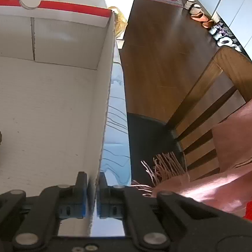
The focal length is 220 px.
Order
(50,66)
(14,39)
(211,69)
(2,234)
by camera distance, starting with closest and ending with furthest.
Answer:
(2,234) < (14,39) < (50,66) < (211,69)

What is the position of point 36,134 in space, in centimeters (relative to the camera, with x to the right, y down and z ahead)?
(-10.7, 1.0, 24.4)

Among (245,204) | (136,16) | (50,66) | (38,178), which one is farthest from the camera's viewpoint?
(136,16)

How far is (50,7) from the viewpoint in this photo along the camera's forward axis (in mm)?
221

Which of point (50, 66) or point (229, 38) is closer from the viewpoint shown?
point (50, 66)

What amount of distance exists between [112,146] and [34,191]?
0.107 meters

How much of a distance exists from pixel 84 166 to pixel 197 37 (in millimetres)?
2125

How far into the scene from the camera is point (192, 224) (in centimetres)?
6.4

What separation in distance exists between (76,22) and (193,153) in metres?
0.561

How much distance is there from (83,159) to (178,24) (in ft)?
7.078

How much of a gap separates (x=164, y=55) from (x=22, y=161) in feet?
5.220

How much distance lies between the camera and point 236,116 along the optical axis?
0.453 meters

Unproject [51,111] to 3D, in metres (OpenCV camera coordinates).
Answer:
(-0.095, -0.019, 0.265)

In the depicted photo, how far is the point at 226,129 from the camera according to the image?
483 mm

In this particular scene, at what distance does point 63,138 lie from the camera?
9.85 inches

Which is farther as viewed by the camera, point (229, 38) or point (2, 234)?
point (229, 38)

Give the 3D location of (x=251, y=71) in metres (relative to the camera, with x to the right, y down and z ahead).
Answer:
(0.298, -0.125, 0.434)

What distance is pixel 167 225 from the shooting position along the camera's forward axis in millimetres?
74

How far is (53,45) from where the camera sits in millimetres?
271

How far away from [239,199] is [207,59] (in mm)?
1674

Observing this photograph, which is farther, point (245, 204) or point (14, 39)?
point (245, 204)

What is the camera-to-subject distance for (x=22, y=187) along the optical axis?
207 millimetres

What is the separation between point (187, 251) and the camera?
5.2 centimetres
